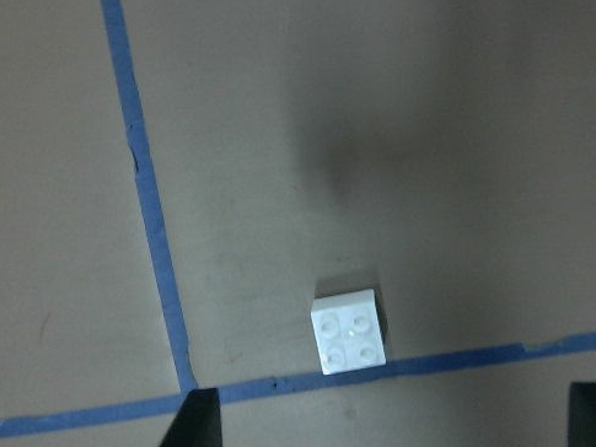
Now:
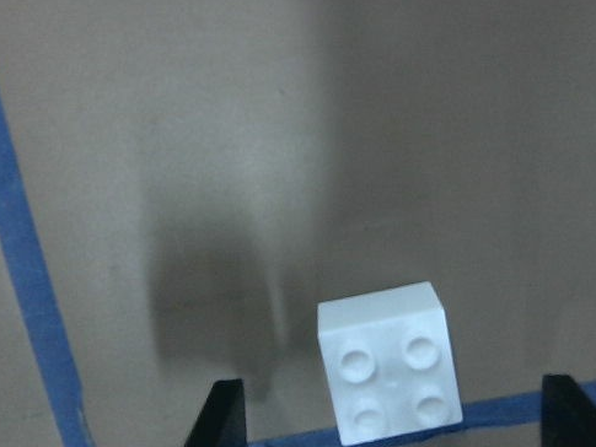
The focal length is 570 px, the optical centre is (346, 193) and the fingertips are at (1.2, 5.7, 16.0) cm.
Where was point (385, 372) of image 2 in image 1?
[344, 334]
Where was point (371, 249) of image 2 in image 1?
[342, 270]
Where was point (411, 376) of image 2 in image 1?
[357, 336]
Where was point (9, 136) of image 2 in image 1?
[161, 209]
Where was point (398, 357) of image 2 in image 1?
[350, 326]
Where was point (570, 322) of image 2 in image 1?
[454, 315]
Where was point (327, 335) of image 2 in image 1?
[315, 314]
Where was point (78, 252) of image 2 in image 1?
[190, 268]
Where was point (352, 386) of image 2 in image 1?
[327, 341]
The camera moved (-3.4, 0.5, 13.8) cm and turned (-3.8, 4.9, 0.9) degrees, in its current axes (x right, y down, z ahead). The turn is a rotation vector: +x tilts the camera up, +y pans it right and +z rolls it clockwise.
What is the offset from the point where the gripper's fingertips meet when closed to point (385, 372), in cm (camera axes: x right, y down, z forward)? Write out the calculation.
In image 1: (344, 334)
Lens distortion: small
Without the rotation = (344, 334) rotated by (3.8, -4.9, -0.9) degrees = (297, 295)
Shift in x = 297 - 385 = -88 px
Pixels from centre = 297 - 346 = -49 px
Depth = (focal length * move right - pixels from centre * move ahead) / shift = (570 * (-3.4) - (-49) * 13.8) / (-88) = (-1938 - (-676.2)) / (-88) = -1261.8 / (-88) = 14.3 cm
Right of the camera = (x - centre x) * depth / focal length = (385 - 346) * 14.3 / 570 = 1.0 cm
Down from the camera = (y - centre y) * depth / focal length = (372 - 193) * 14.3 / 570 = 4.5 cm
From the fingertips = (right, down, depth) - fingertips = (1.0, 4.5, 14.3) - (1.2, 5.7, 16.0) = (-0.2, -1.2, -1.7) cm
Between the fingers? maybe
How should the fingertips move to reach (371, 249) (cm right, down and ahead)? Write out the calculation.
In image 1: (342, 270)
Lens distortion: small
Without the rotation = (342, 270) rotated by (3.8, -4.9, -0.9) degrees = (294, 232)
Shift in x = 294 - 371 = -77 px
Pixels from centre = 294 - 346 = -52 px
Depth = (focal length * move right - pixels from centre * move ahead) / shift = (570 * (-3.4) - (-52) * 13.8) / (-77) = (-1938 - (-717.6)) / (-77) = -1220.4 / (-77) = 15.8 cm
Right of the camera = (x - centre x) * depth / focal length = (371 - 346) * 15.8 / 570 = 0.7 cm
Down from the camera = (y - centre y) * depth / focal length = (249 - 193) * 15.8 / 570 = 1.6 cm
From the fingertips = (right, down, depth) - fingertips = (0.7, 1.6, 15.8) - (1.2, 5.7, 16.0) = (-0.5, -4.1, -0.2) cm
Between the fingers? no
